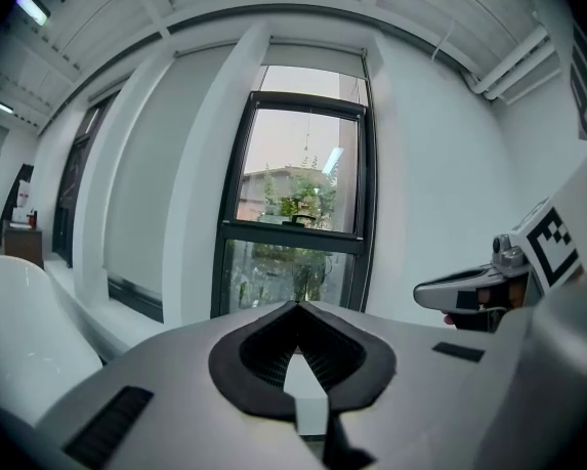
**Question:** Measured from the camera, is pixel (209, 244) farther than pixel (350, 223)?
**Answer:** No

**Question:** Could you estimate how much farther pixel (316, 203) is from the camera than pixel (183, 318)?
**Answer:** 354 mm

**Question:** What's the depth to pixel (386, 168)?
**Answer:** 674 mm

**Question:** How much distance separates the camera from pixel (168, 114)?
**Answer:** 653 mm

